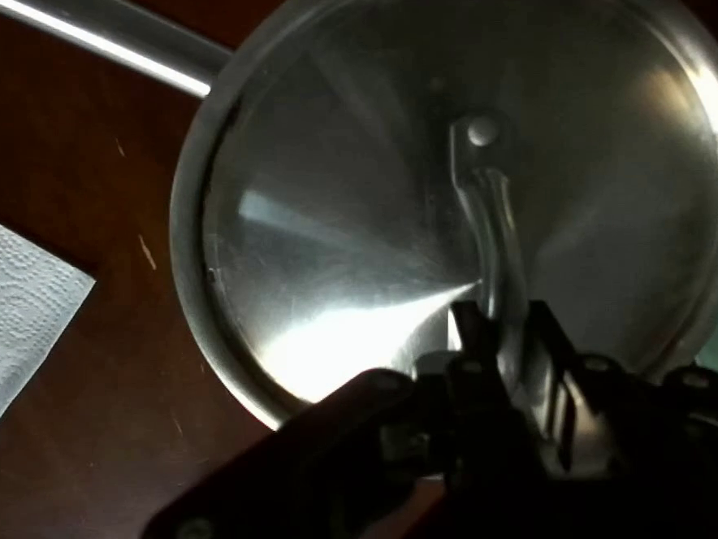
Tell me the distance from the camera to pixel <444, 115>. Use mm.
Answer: around 173 millimeters
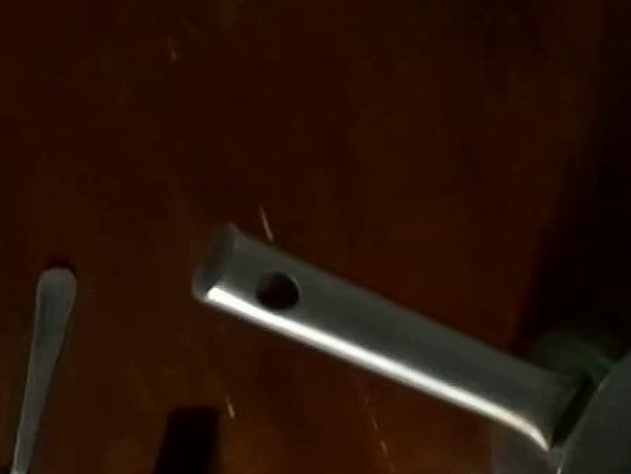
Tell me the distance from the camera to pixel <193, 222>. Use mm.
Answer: around 397 millimeters
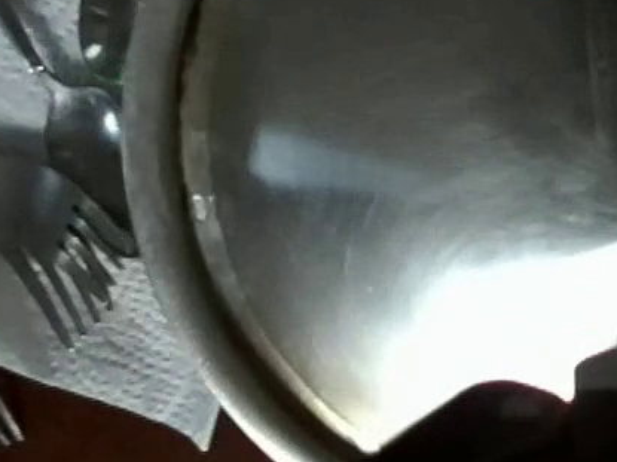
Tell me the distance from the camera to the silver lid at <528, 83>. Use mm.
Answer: around 175 millimeters
